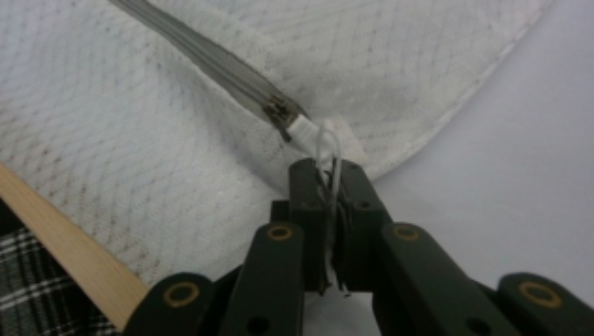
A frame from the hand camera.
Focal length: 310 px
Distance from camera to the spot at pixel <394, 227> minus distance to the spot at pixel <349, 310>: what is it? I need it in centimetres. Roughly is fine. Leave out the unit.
-4
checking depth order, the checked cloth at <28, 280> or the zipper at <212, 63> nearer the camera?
zipper
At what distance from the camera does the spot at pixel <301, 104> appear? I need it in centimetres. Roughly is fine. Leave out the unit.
13
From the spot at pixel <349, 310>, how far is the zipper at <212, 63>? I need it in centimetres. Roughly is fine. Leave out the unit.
12
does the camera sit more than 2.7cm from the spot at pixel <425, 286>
yes
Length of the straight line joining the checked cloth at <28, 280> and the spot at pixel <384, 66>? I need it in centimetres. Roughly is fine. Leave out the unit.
22
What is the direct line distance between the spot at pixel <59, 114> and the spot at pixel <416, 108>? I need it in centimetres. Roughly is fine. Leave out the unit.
15
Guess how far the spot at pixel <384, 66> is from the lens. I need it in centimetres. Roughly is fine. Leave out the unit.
14
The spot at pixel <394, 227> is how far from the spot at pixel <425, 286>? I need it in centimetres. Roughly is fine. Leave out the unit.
2
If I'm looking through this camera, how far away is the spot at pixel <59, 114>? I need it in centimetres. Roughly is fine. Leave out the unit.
13
